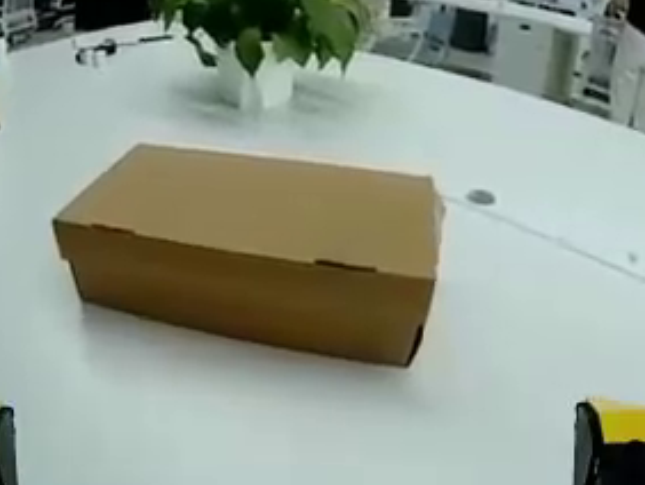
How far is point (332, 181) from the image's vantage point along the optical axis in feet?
1.352

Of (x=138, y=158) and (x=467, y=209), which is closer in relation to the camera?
(x=138, y=158)

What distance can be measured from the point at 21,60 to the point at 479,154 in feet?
4.632

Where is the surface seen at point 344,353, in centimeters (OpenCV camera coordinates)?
(1.7, 8.5, 36.4)

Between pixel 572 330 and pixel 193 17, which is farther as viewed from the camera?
pixel 193 17

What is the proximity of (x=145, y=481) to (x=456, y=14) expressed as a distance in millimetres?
4989

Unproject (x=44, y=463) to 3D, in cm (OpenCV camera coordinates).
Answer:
(-18.2, 15.4, 26.1)

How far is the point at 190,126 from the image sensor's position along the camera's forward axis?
2.487 feet

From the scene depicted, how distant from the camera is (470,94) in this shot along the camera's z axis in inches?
38.60

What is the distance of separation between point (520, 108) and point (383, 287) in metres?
0.775

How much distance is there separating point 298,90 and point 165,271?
683mm

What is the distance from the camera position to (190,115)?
806 millimetres

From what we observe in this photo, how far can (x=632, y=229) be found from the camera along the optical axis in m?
0.544

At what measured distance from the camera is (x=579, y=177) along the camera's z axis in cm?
66.4

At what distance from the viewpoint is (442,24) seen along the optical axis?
14.317 feet

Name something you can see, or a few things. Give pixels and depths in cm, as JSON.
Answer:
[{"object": "potted plant", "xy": [259, 26], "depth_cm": 71.2}, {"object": "closed shoe box", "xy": [250, 250], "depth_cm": 32.6}]

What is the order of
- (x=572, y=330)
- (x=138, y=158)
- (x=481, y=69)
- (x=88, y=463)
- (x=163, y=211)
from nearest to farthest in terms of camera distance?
(x=88, y=463), (x=163, y=211), (x=572, y=330), (x=138, y=158), (x=481, y=69)

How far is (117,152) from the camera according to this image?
0.668 metres
